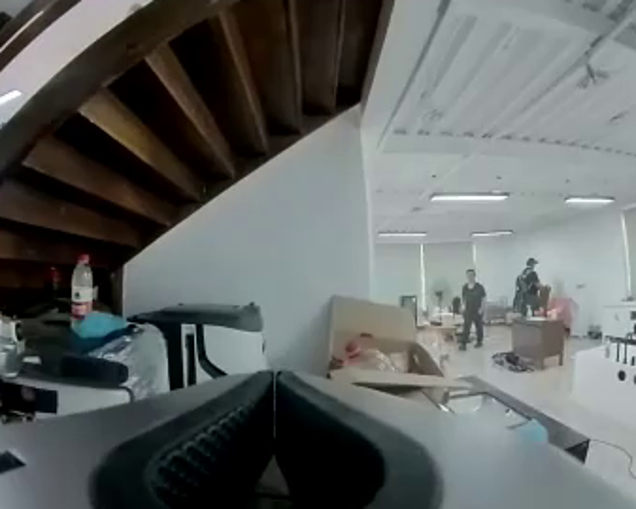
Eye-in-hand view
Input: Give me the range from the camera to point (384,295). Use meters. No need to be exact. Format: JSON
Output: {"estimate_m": 5.8}
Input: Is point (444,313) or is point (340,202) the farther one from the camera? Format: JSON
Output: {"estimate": "point (444,313)"}
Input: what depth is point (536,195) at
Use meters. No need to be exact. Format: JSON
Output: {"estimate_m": 4.1}
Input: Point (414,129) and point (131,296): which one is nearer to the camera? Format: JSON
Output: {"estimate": "point (131,296)"}
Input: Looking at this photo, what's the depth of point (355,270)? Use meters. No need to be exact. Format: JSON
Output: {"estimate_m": 1.9}
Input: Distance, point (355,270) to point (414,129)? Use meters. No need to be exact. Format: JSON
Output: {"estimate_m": 1.5}
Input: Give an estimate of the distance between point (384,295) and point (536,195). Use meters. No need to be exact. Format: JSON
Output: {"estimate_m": 3.3}
